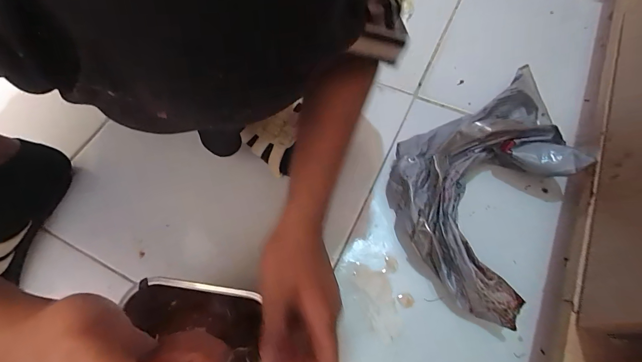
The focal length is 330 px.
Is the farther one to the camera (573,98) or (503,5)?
(503,5)

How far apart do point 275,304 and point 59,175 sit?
39.7cm

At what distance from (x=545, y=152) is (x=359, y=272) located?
10.06 inches

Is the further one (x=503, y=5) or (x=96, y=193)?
(x=503, y=5)

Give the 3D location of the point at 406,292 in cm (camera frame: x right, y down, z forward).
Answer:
(9.7, 12.6, 37.1)

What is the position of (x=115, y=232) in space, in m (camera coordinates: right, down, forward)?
(-0.269, 0.068, 0.429)

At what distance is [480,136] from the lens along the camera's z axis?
39.4 cm

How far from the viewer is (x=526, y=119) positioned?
1.455 ft

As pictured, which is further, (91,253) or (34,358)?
(91,253)

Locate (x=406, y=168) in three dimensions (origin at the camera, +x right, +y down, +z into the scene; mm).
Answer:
(101, -15, 386)

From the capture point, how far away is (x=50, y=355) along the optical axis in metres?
0.127

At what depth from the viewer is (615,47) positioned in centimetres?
41.8

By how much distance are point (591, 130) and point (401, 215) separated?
253 mm

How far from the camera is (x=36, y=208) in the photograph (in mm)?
431

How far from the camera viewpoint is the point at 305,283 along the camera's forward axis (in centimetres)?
25.1

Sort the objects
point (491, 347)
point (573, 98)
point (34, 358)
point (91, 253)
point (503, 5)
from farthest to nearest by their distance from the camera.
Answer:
point (503, 5)
point (573, 98)
point (91, 253)
point (491, 347)
point (34, 358)

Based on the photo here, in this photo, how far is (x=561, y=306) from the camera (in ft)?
1.018

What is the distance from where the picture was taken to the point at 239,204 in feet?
1.490

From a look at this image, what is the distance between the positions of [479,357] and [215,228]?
13.71 inches

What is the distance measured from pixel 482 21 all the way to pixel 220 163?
728 mm

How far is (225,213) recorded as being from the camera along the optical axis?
45.4 cm

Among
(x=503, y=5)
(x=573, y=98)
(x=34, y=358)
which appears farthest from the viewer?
(x=503, y=5)

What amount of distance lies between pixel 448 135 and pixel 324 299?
0.860ft
